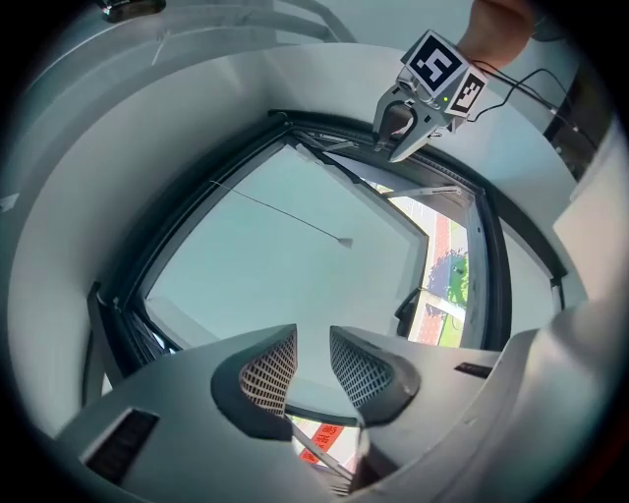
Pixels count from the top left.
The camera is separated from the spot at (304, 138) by 51.2 cm.
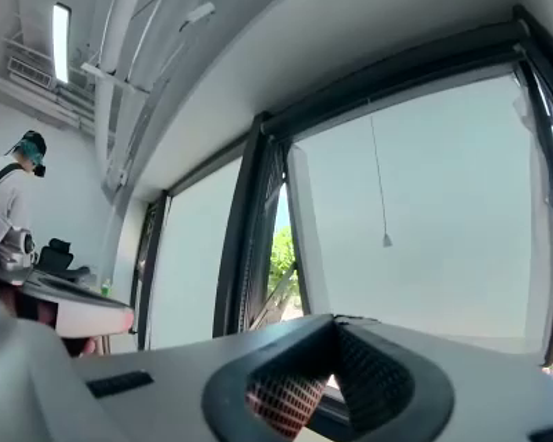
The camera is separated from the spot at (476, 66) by 25.9 cm.
